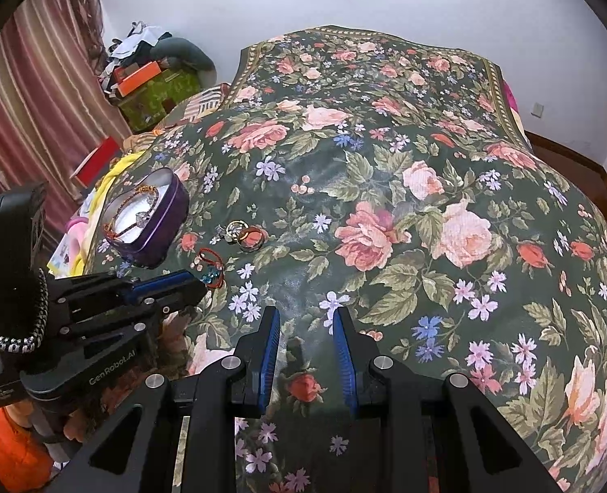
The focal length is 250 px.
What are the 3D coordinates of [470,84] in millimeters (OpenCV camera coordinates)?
(411, -403, 420)

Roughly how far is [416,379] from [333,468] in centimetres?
6.5

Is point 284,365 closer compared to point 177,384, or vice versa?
point 177,384

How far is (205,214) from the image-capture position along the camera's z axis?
0.700ft

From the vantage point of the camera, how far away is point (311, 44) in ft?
1.684

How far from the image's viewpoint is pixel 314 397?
0.376ft

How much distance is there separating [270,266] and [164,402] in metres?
0.124

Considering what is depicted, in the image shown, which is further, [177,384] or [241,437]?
[241,437]

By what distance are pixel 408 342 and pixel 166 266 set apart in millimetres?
187

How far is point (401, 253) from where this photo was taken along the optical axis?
14.9cm

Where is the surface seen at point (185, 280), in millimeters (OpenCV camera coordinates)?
(-83, 24, 162)

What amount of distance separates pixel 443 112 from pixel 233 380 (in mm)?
561

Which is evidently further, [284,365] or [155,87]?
[155,87]

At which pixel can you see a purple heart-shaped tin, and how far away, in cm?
[166,224], 19.6 cm

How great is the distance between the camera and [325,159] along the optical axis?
0.198 m

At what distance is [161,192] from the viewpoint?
21.3 centimetres

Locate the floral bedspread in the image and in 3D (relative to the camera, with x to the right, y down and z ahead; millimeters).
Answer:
[433,188], at (97, -44, 168)

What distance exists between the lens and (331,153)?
7.84 inches

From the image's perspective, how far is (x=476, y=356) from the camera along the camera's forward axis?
79mm
